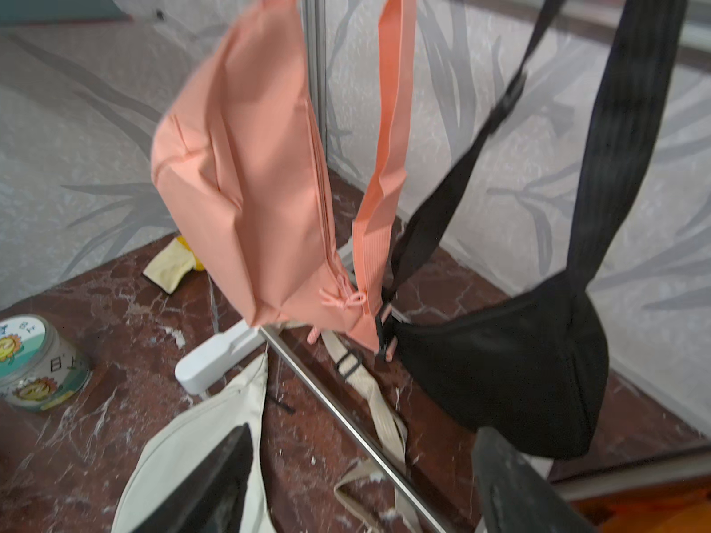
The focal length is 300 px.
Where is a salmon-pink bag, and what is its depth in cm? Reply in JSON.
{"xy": [238, 161], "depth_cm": 22.4}
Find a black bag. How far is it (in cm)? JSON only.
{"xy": [511, 367], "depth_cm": 25.9}
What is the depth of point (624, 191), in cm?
14.0
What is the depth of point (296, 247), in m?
0.284
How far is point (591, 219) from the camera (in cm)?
15.6
